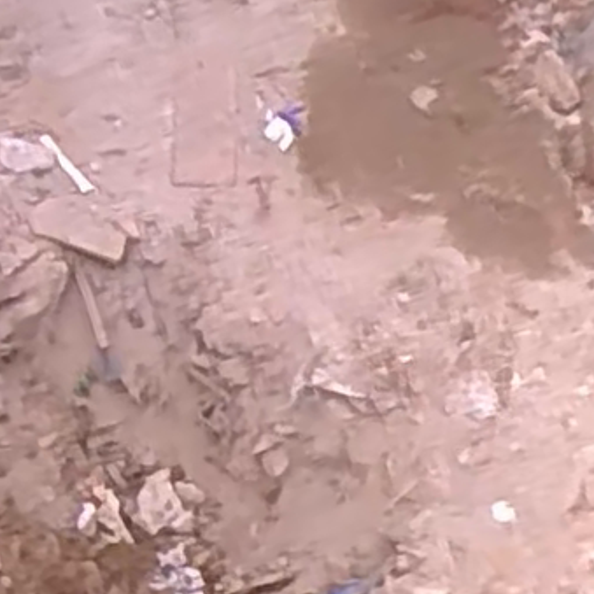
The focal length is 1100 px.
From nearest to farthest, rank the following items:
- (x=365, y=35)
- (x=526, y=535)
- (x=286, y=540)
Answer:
(x=526, y=535) → (x=286, y=540) → (x=365, y=35)

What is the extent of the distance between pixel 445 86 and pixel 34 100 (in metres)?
0.62

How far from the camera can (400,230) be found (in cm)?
155.8

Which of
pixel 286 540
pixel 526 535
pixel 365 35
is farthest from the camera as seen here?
pixel 365 35

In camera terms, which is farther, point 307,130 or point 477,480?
point 307,130

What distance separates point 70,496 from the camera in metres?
1.46

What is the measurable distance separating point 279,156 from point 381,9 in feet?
1.19

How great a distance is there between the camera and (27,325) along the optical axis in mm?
1453

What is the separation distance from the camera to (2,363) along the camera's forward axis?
1412 millimetres

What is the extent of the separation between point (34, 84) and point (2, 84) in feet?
0.15

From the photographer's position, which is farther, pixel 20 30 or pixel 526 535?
pixel 20 30

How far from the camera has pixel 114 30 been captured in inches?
65.40

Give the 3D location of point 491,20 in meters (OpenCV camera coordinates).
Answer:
(0.304, -0.436, 1.799)

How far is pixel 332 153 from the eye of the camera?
1605mm

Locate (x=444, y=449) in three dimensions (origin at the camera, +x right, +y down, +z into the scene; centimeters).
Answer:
(18.8, 19.7, 143.7)

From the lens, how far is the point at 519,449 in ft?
4.67

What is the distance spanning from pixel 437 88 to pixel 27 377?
2.458 ft

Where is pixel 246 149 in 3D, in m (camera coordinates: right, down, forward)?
(-0.074, -0.210, 1.584)

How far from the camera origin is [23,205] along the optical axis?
4.841 ft

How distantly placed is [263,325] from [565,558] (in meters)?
0.47

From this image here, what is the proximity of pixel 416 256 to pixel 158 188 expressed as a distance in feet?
1.21

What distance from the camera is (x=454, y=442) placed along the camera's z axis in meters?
1.44

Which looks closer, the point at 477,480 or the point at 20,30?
the point at 477,480
